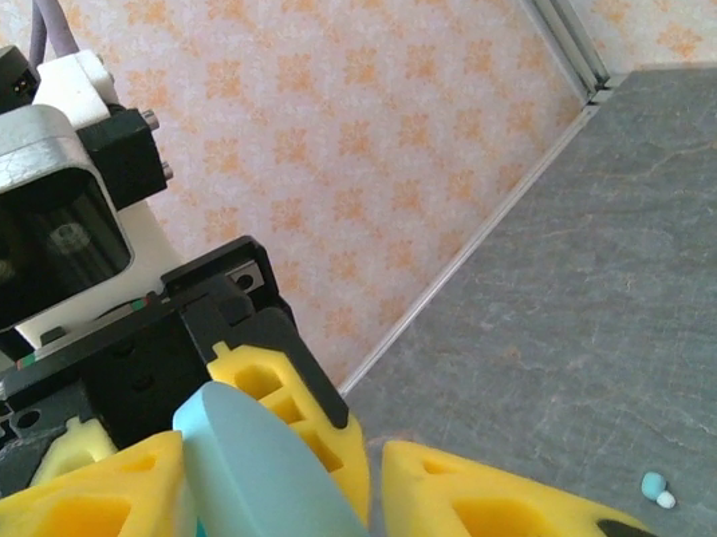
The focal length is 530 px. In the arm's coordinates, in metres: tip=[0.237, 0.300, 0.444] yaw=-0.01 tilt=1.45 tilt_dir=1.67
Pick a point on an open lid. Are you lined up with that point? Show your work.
Open lid: at (263, 488)
Where the gripper would land if it went straight down: (295, 464)
Offset right in the image ≈ 0.001 m
Offset up in the image ≈ -0.010 m
Image right, in the arm's axes = (cos(yaw), sin(yaw)) = (cos(-0.01), sin(-0.01)) = (1.000, -0.010)
Image up, in the arm's axes = (-sin(yaw), cos(yaw)) = (0.010, 1.000)
Move = offset right × image right + offset up × image up = 0.001 × (1.000, -0.010) + (-0.010) × (0.010, 1.000) = (0.001, -0.010) m
Goal = tip + move = (0.237, 0.300) + (0.001, -0.010) = (0.238, 0.290) m
Length of the move = √(0.001² + (-0.010)²) = 0.010 m
Lined up (within 0.02 m)? 0.010 < 0.02, so yes
